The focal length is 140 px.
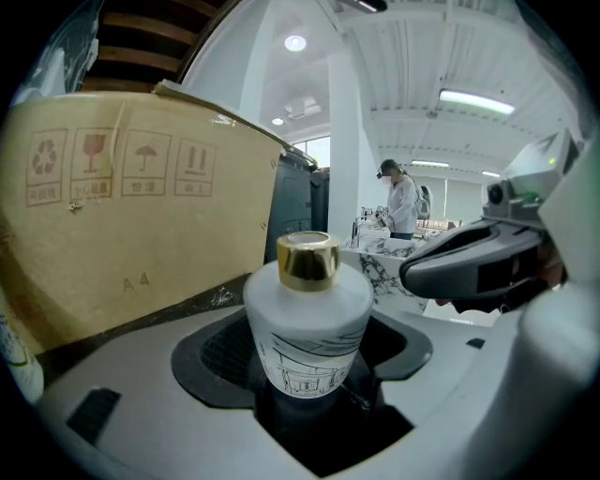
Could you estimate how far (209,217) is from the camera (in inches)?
6.98

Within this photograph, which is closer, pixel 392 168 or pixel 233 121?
pixel 233 121

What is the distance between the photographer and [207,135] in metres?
0.13

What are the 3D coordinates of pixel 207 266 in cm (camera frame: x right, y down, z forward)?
(-14.5, 4.3, 19.4)

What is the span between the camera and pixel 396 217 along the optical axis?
4.215ft

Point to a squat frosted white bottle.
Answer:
[307,324]

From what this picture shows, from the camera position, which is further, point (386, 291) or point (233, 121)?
point (386, 291)

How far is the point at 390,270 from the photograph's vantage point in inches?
20.49

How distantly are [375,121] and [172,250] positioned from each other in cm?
338.4

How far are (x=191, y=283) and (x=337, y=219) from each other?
1.09 meters

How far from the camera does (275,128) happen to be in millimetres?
5379

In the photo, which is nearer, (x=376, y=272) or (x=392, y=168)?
(x=376, y=272)

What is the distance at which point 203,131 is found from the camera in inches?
5.05

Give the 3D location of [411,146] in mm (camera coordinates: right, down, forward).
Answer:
(3044, -2569, 2928)

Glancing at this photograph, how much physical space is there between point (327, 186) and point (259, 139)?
1206 mm

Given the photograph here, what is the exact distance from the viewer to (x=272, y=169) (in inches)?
9.96

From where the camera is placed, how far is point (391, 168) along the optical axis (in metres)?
1.25

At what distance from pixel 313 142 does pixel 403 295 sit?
665.7 centimetres
